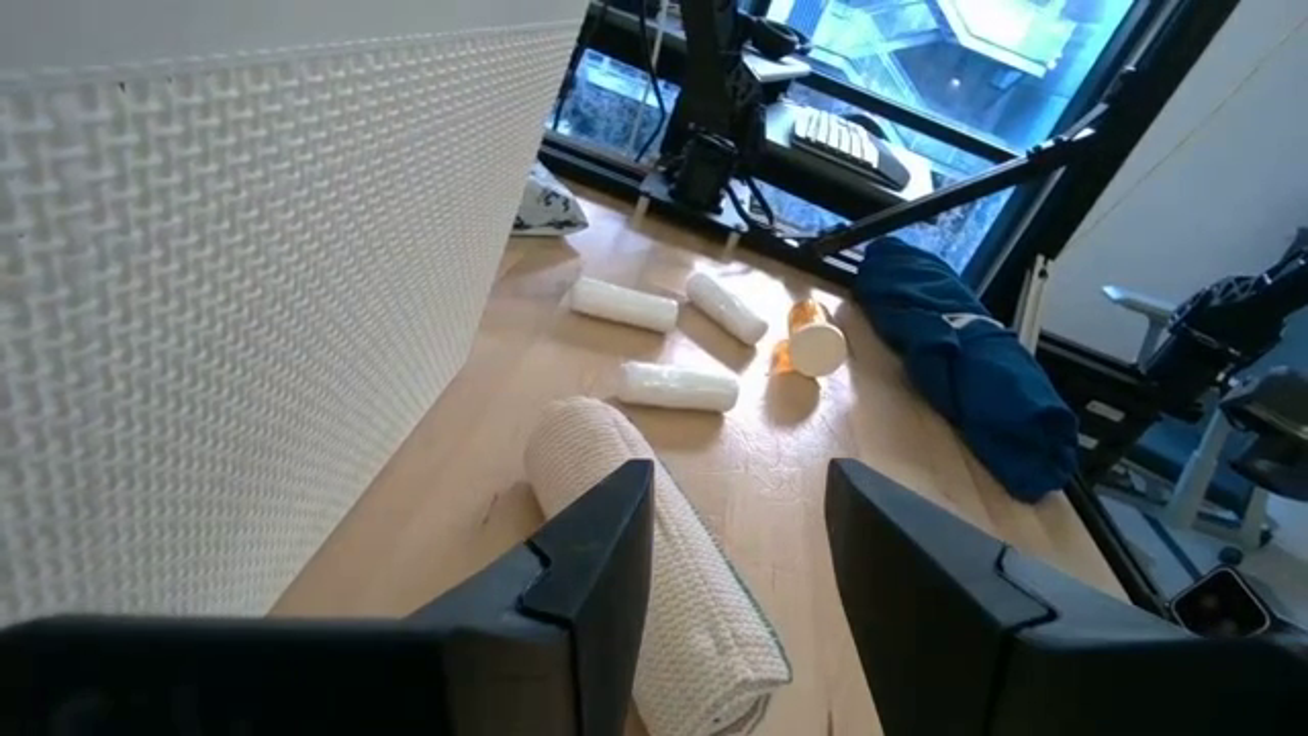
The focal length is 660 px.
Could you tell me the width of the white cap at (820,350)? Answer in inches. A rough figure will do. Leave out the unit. 2
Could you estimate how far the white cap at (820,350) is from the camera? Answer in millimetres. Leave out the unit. 534
